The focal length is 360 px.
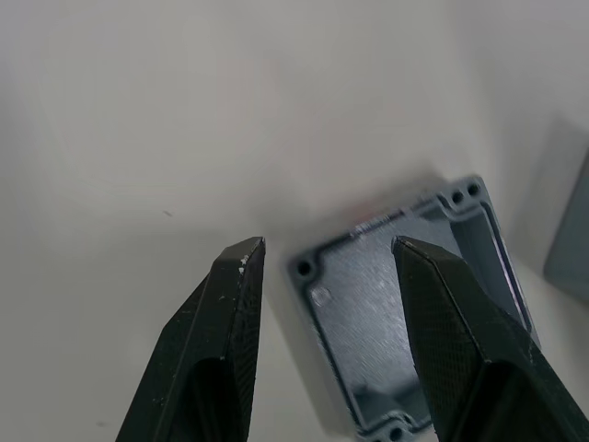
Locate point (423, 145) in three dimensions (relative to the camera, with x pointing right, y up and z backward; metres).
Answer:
(0.047, 0.026, -0.131)

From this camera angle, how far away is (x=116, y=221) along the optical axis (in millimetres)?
106

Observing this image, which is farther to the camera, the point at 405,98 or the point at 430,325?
the point at 405,98

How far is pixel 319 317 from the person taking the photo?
11.9 cm

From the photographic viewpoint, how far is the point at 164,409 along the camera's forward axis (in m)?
0.052

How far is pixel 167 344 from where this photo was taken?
6.2 centimetres

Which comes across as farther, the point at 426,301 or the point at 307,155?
the point at 307,155

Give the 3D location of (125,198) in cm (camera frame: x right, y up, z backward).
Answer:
(-5.0, 0.6, -10.6)

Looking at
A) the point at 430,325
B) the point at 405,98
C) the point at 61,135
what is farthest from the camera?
the point at 405,98

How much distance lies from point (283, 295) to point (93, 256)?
0.188ft

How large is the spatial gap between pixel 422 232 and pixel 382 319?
0.112ft

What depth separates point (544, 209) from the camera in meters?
0.145

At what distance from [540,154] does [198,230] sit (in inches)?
5.40

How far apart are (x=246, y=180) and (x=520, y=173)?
10.8cm

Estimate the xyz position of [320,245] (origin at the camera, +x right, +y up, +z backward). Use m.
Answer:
(0.008, -0.008, -0.116)

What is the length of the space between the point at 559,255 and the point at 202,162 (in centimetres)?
14.2

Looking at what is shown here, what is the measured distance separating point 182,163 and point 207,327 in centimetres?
6.2

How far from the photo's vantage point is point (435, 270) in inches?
2.92

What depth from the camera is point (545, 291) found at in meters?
0.144

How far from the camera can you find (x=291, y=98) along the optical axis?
0.120m

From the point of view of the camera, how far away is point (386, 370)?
12.3 centimetres

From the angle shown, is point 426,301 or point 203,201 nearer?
point 426,301

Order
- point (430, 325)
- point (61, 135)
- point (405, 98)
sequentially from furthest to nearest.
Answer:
point (405, 98)
point (61, 135)
point (430, 325)
